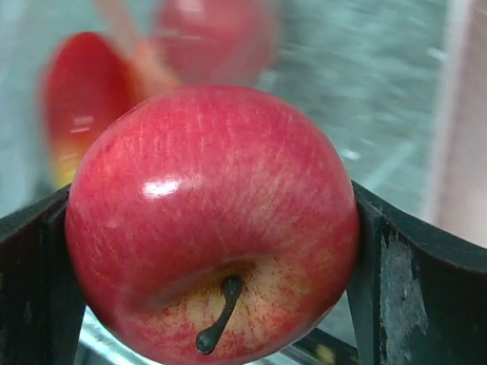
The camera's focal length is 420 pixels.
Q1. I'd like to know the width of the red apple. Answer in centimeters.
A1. roughly 7 centimetres

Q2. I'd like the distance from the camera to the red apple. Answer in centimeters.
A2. roughly 9 centimetres

